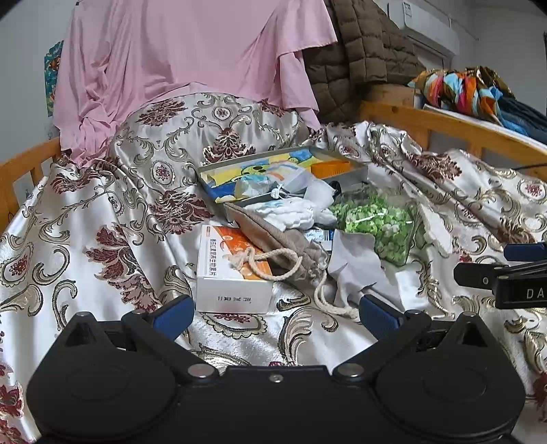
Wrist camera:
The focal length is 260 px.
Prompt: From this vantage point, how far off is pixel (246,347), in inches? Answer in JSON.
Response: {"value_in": 7.7}

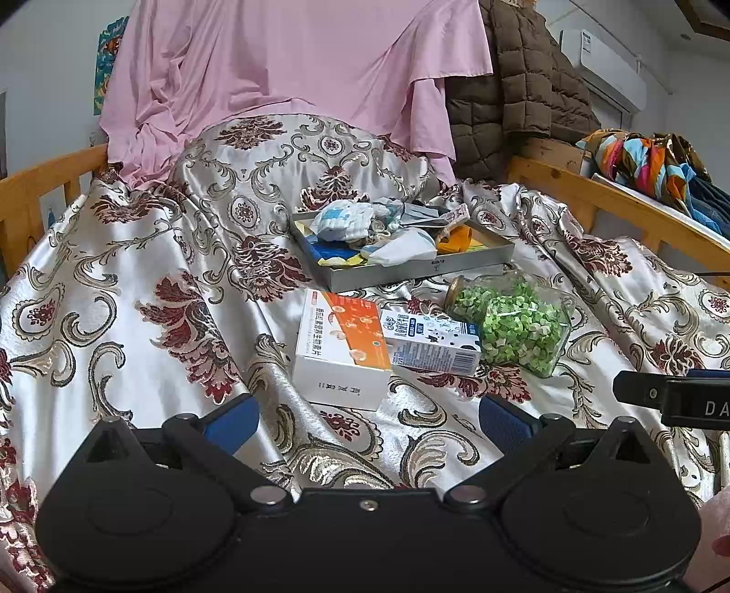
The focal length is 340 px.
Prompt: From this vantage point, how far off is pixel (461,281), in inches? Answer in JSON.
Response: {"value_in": 16.4}

